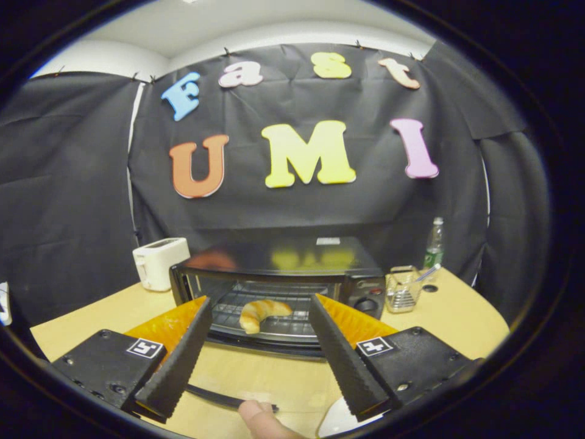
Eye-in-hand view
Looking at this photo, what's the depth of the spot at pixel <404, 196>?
28.1 inches, roughly.
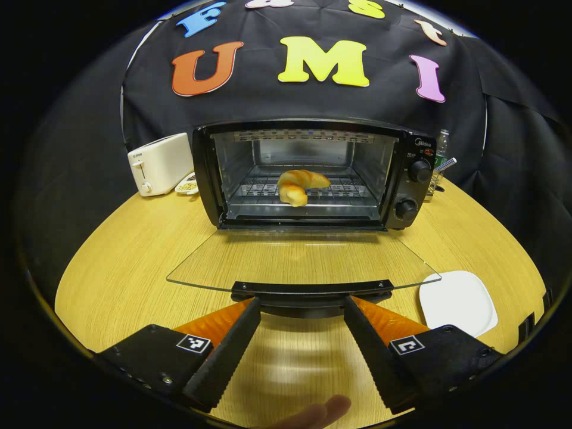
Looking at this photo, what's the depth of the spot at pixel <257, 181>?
14.7 inches, roughly.
